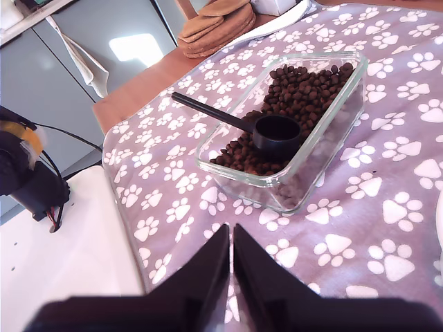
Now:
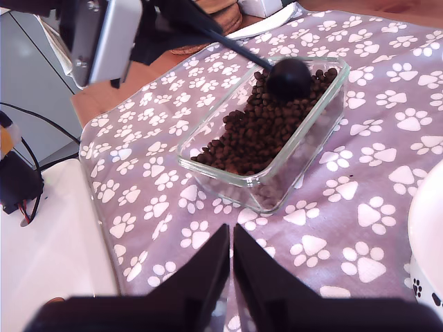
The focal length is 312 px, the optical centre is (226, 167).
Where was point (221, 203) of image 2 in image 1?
[241, 204]
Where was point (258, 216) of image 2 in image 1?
[279, 216]
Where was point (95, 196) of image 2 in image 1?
[119, 201]
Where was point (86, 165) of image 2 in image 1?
[109, 171]
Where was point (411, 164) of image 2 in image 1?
[437, 157]
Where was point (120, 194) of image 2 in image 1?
[142, 198]
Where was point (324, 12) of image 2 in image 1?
[339, 5]
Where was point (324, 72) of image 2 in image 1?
[339, 67]
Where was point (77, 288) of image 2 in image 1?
[105, 292]
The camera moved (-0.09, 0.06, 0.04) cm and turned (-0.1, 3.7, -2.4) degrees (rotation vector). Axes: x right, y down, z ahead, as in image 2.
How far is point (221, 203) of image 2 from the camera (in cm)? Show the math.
Match in image 1: (241, 204)
Lens distortion: small
With the camera's turn undone = (241, 204) rotated by (0.1, -3.7, 2.4) degrees = (219, 204)
Shift in x = 219 − 221 = -2 px, too small to triangulate
Depth ≈ 33.3 cm
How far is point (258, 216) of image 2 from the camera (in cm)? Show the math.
Match in image 1: (279, 216)
Lens distortion: small
With the camera's turn undone = (279, 216) rotated by (0.1, -3.7, 2.4) degrees = (256, 217)
Shift in x = 256 − 258 = -2 px, too small to triangulate
Depth ≈ 30.3 cm
